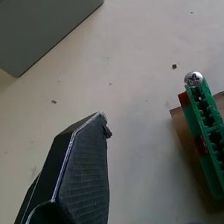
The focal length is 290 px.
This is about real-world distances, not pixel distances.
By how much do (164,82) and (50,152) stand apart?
8.2 cm

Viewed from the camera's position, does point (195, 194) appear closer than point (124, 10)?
Yes

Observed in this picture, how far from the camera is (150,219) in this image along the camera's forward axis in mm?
118

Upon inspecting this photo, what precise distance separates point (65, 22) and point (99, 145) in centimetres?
11.0

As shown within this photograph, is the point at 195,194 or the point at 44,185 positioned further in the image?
the point at 195,194

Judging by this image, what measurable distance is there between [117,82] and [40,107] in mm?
49

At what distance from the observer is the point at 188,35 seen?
148 millimetres

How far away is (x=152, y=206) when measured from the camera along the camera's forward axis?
12.0 cm

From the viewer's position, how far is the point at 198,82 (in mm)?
117

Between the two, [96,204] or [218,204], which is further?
[218,204]

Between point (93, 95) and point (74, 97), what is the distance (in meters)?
0.012

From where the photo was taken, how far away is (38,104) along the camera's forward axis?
17.7 cm

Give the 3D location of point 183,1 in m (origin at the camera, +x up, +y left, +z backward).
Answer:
(0.062, -0.040, -0.157)

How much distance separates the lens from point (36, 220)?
0.066m

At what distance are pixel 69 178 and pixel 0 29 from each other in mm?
123

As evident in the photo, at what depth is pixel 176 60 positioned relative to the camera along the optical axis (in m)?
0.146

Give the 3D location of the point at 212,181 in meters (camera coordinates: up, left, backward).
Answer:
(-0.025, -0.035, -0.101)

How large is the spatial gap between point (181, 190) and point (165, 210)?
0.40 inches

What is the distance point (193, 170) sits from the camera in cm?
12.0

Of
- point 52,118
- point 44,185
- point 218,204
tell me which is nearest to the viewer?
point 44,185

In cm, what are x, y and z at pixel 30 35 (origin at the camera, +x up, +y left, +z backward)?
(4.6, 4.9, -17.8)

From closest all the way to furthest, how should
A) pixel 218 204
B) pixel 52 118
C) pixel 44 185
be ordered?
pixel 44 185 < pixel 218 204 < pixel 52 118

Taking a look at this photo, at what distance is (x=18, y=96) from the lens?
0.186m
